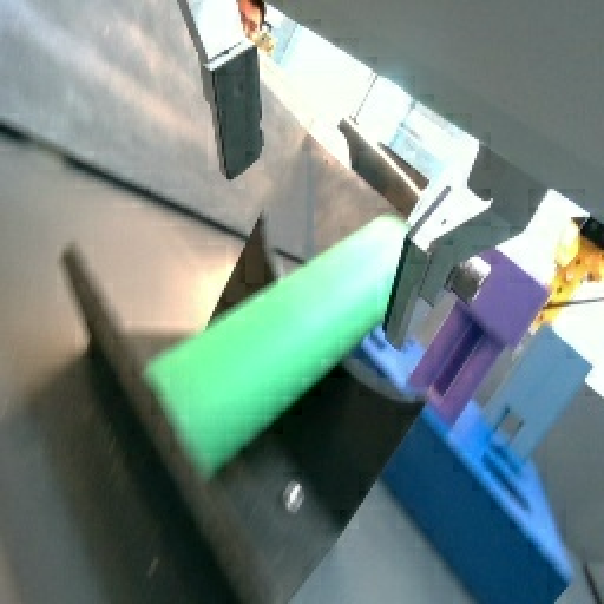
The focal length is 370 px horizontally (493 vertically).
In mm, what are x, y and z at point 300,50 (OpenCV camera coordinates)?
(56, -1879, 3649)

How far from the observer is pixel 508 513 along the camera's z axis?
230 mm

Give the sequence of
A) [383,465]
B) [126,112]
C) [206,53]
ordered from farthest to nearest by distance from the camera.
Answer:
[126,112] > [383,465] > [206,53]

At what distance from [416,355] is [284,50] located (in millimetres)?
3876

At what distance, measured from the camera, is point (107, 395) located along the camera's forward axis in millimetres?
159

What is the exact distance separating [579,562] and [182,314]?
53.8 centimetres

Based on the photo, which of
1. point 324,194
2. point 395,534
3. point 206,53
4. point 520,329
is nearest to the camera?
point 206,53

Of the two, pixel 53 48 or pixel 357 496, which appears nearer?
pixel 357 496

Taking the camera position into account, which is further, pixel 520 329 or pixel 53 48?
pixel 53 48

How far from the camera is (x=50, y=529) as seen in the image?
0.11m

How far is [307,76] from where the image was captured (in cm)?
361.9

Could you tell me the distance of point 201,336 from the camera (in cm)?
15.2

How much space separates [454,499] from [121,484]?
20.8 centimetres

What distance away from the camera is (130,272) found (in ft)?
0.80

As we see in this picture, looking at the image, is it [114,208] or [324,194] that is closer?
[114,208]

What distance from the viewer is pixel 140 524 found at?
0.421 feet

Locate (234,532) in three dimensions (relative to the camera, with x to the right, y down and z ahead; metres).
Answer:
(-0.017, 0.047, 0.100)

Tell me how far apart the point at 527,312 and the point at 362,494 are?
16.1cm

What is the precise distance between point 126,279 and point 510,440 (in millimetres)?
384

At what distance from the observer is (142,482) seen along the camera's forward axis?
0.461 feet

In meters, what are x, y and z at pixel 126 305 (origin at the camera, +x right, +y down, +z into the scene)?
(-0.099, 0.002, 0.215)

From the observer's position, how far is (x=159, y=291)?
25.2 cm
